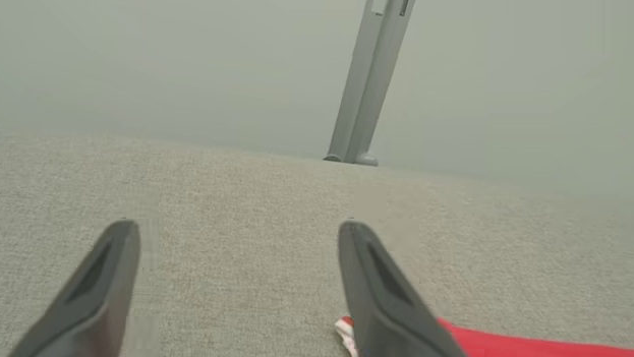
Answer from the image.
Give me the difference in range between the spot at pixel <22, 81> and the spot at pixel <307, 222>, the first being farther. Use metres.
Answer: 0.323
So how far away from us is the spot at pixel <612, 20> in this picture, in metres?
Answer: 0.842
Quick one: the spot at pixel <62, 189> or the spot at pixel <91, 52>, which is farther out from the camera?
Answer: spot at pixel <91, 52>
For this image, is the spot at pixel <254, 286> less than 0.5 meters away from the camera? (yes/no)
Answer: Yes.
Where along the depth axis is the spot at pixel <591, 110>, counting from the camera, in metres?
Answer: 0.907
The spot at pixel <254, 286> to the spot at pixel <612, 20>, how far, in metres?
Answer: 0.789
